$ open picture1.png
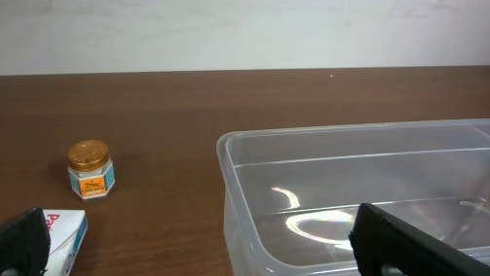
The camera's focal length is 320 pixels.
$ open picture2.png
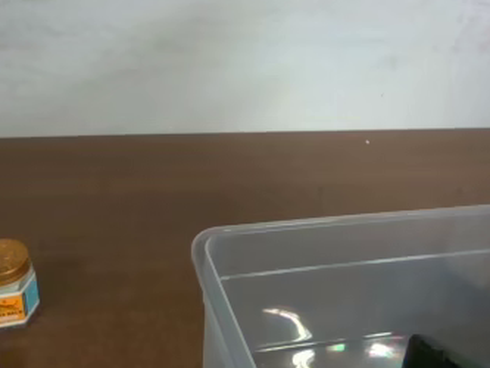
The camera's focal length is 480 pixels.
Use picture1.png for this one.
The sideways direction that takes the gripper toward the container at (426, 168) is right.
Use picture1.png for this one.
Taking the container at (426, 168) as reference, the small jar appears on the left side in the photo.
